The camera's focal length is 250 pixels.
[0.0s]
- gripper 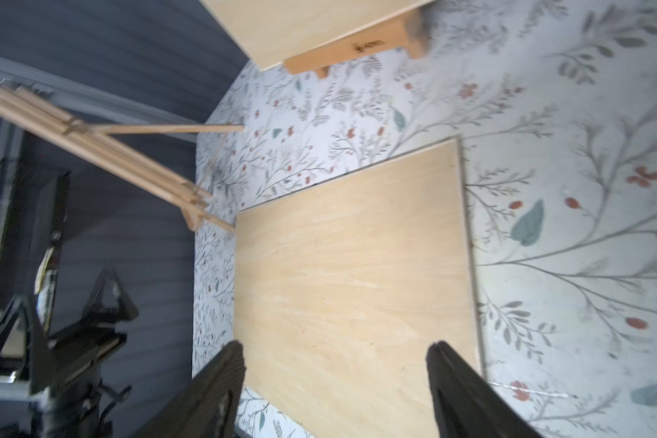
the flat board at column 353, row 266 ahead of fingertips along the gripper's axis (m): 0.176
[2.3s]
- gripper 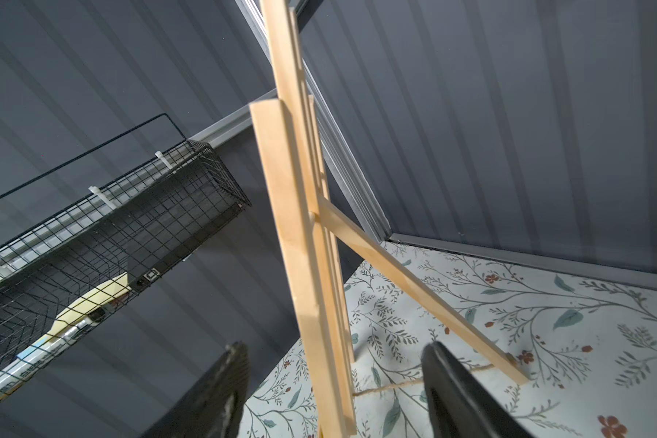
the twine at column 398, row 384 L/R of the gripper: right
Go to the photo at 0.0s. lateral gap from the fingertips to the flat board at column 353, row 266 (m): right by 0.014
